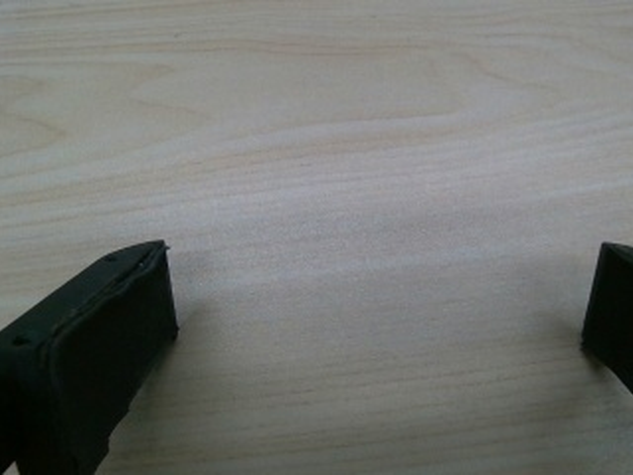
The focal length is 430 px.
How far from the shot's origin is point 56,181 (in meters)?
0.123

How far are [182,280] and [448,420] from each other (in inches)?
2.76

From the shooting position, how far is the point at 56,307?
0.066 meters

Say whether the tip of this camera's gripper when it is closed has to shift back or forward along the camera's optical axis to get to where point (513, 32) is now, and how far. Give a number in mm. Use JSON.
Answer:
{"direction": "forward", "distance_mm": 26}

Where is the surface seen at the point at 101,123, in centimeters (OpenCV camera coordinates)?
(-6.4, -3.4, 13.1)

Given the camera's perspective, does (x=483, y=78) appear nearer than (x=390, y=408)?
No

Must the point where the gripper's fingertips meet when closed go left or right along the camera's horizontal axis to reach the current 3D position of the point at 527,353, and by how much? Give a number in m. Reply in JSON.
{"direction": "right", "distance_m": 0.032}

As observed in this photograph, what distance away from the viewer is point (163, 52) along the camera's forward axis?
0.469 ft

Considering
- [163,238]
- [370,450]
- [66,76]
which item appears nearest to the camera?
[370,450]

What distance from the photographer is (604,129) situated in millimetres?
120

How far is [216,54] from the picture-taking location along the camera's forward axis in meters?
0.141

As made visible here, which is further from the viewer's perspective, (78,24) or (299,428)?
(78,24)

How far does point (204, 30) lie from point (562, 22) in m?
0.121

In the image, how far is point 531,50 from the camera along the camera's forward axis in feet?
0.443

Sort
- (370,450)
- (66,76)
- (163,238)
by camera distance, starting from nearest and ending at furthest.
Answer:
(370,450)
(163,238)
(66,76)

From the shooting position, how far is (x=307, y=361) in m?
0.098

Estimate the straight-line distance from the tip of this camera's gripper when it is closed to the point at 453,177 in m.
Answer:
0.033

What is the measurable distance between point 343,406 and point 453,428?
2.4 centimetres

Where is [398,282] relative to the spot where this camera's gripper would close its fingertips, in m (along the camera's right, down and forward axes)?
(0.004, 0.003, -0.008)

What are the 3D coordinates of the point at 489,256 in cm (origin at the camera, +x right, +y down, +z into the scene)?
(4.4, 0.5, 10.6)

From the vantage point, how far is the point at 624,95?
0.125 metres

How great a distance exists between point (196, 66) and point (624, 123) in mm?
132

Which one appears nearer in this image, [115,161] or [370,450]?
[370,450]

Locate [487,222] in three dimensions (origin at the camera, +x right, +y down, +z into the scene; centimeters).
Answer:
(4.5, -0.4, 11.0)

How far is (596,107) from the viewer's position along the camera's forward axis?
12.4cm

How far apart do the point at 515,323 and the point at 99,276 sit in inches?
3.46

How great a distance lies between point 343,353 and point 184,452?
0.039m
